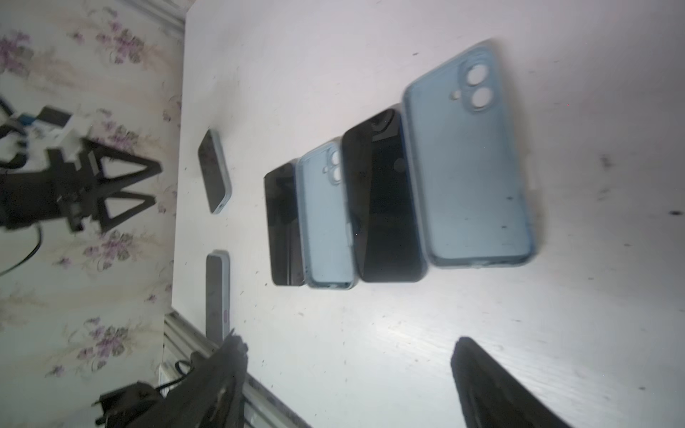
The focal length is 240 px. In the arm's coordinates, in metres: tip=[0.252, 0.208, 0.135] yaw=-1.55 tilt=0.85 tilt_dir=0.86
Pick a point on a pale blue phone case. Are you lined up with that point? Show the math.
Pale blue phone case: at (467, 180)
Where the gripper would land, going straight down: (447, 286)
Error right in the picture ≈ 0.017 m
Error up in the picture ≈ 0.078 m
Picture right, in the arm's axes = (cos(yaw), sin(yaw)) = (cos(-1.55), sin(-1.55)) = (0.021, -1.000)
Picture up, in the arm's axes = (-sin(yaw), cos(yaw)) = (1.000, 0.021)
Move = error right × picture right + error up × picture up = 0.017 × (0.021, -1.000) + 0.078 × (1.000, 0.021) = (0.078, -0.015) m
Goal = tip + move = (0.252, 0.208) + (0.078, -0.015) = (0.330, 0.193) m
Length of the move = √(0.078² + (-0.015)²) = 0.079 m
Lined up (within 0.02 m)? 0.079 ≥ 0.02, so no
